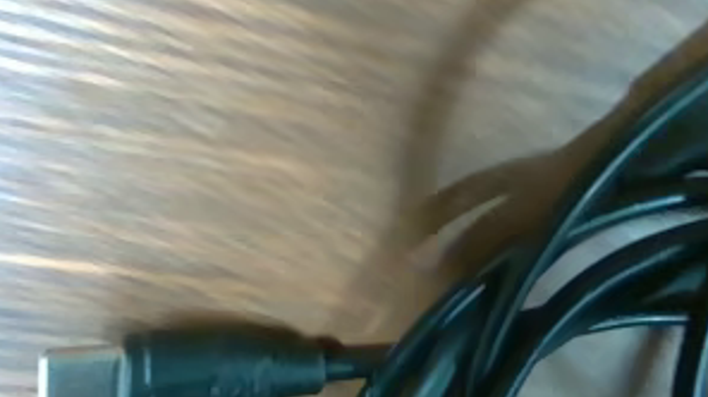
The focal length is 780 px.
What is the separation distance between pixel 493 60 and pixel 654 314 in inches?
1.54

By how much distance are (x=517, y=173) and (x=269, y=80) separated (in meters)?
0.03

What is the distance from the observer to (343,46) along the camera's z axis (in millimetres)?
87

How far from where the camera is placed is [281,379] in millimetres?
91

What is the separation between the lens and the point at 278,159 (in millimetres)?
89

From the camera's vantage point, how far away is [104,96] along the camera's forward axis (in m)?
0.09

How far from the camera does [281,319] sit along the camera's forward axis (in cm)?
9.3

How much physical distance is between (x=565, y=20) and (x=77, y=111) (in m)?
0.05

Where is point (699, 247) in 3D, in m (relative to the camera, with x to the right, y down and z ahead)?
(0.044, 0.006, 0.094)

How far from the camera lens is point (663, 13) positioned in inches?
3.58

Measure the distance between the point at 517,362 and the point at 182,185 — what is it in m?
0.04

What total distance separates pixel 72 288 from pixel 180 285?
11 millimetres

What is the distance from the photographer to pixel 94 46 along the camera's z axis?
83mm

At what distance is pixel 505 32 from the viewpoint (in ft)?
0.29

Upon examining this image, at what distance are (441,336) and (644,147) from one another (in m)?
0.03

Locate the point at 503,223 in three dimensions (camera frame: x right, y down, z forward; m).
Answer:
(0.019, 0.003, 0.094)

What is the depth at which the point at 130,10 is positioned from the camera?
0.272 ft

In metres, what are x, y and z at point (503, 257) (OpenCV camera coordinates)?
(0.018, 0.007, 0.093)
